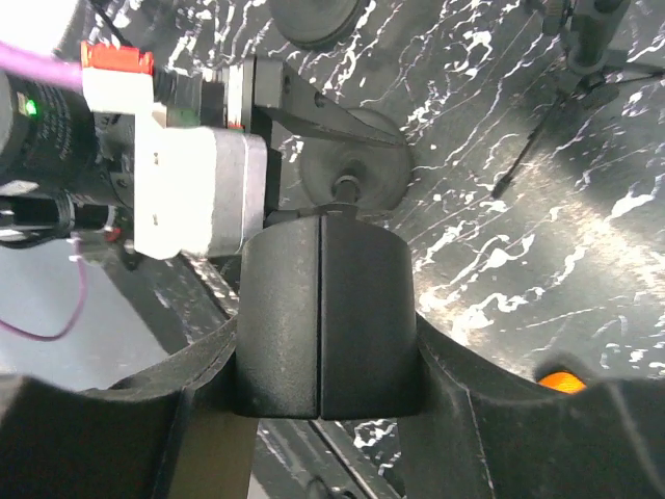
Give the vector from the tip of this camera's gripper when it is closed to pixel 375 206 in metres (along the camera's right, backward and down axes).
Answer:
(0.044, -0.262, -0.067)

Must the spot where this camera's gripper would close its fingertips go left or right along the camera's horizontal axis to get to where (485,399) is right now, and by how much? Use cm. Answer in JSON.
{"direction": "right", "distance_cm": 2.3}

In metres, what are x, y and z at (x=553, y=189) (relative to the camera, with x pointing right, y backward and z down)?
(0.192, -0.353, -0.056)

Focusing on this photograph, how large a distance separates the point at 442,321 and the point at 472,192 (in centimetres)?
12.9

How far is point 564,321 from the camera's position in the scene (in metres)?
0.356

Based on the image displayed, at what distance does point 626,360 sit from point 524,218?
144mm

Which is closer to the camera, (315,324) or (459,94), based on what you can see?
(315,324)

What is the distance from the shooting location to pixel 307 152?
0.436 m

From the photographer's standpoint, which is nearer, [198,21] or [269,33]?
[269,33]

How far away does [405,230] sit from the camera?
413mm

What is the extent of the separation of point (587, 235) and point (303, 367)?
1.128ft

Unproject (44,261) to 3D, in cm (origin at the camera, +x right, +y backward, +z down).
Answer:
(-49.8, -69.5, 1.3)

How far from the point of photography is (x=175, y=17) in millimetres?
524

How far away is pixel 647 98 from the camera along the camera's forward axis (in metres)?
0.319

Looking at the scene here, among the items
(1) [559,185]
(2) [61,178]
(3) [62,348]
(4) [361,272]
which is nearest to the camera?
(4) [361,272]

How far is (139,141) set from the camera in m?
0.146

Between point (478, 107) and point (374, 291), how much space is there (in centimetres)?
34.0

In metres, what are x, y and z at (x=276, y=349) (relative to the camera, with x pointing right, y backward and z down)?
(-0.012, -0.088, 0.021)

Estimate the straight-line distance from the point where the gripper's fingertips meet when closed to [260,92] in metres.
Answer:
0.103

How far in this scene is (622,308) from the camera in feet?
1.105

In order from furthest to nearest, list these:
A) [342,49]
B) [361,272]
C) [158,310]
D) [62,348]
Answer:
[62,348]
[158,310]
[342,49]
[361,272]

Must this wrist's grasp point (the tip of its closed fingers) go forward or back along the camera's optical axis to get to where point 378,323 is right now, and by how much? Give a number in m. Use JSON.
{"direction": "back", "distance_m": 0.058}

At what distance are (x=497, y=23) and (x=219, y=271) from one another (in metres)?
0.408

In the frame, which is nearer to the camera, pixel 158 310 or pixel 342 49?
pixel 342 49

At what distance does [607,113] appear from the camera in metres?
0.331

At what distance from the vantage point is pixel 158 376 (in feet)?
0.257
